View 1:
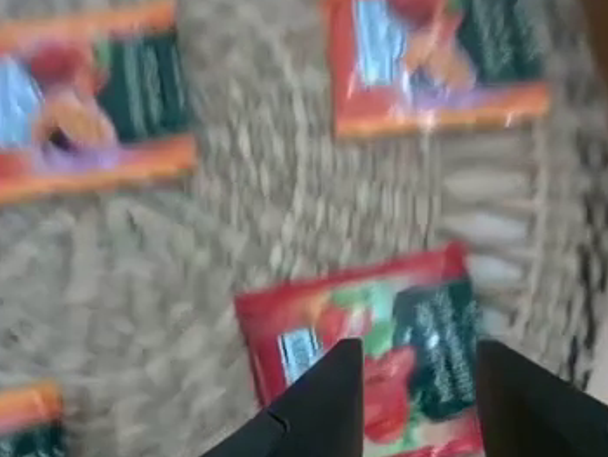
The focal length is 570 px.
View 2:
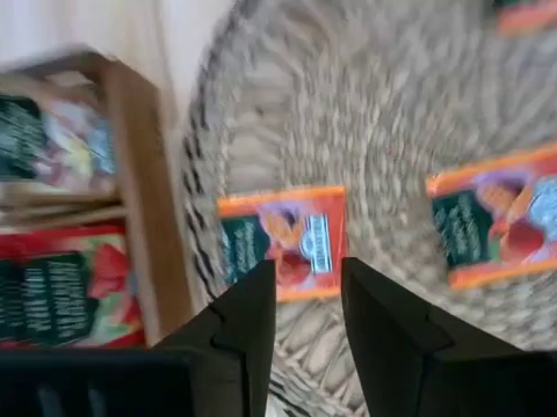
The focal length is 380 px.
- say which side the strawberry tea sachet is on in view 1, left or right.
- right
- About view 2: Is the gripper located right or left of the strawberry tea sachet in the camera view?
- left
